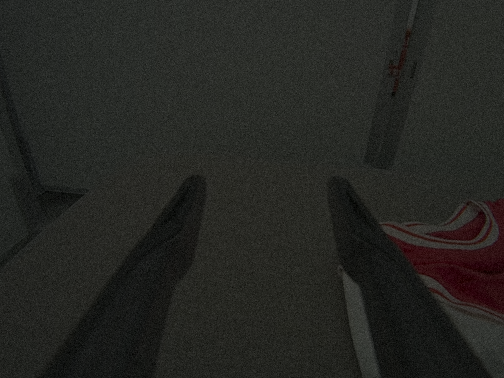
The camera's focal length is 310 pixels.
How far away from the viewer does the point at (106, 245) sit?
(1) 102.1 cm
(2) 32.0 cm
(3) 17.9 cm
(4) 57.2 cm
(2)
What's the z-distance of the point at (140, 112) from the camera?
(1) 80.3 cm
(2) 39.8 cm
(1)
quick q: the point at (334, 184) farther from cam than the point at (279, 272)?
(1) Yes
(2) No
(2)
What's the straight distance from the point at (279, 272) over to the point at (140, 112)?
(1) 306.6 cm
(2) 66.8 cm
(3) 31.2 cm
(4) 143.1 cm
(2)
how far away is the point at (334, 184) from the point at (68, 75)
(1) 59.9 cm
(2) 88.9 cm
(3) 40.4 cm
(2)
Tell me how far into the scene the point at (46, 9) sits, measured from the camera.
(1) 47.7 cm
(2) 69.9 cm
(2)
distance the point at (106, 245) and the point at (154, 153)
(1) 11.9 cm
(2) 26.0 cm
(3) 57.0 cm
(3)
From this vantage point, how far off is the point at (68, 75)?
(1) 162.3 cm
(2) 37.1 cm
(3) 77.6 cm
(3)
